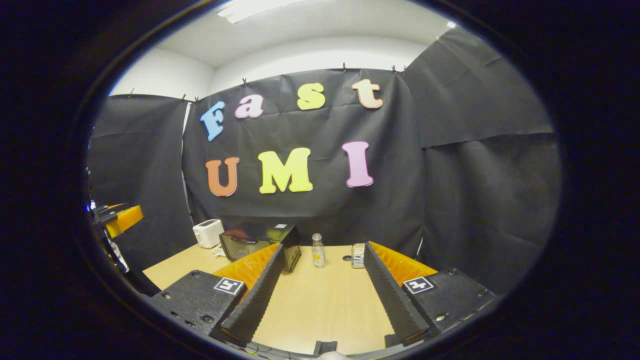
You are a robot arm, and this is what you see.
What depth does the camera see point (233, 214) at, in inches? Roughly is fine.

~37 inches

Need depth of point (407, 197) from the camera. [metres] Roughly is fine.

~0.88 metres

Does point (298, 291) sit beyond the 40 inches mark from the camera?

no

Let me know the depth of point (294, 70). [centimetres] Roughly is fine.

~101 centimetres

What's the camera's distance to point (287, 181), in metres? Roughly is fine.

~0.99 metres

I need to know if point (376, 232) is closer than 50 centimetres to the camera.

no

